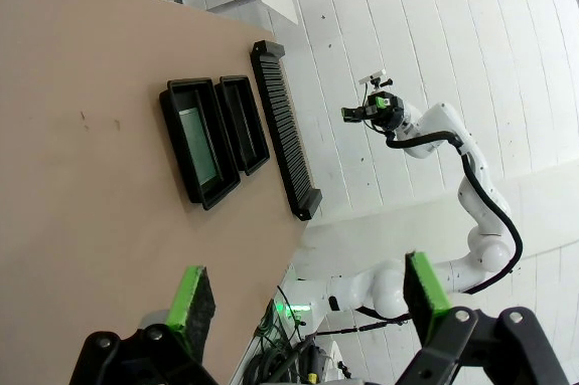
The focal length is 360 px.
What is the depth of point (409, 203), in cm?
208.6
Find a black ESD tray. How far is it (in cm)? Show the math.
Position in the image: (188, 101)
Edges: (182, 79), (217, 201)
Span in pixels = √((217 − 182)² + (201 − 79)²) = 127 px
Physical span ≈ 19.0 cm
Distance = focal length × physical span / span in pixels = 360 × 19.0 / 127 = 53.9 cm
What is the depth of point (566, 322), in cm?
211.1
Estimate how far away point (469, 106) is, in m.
1.975
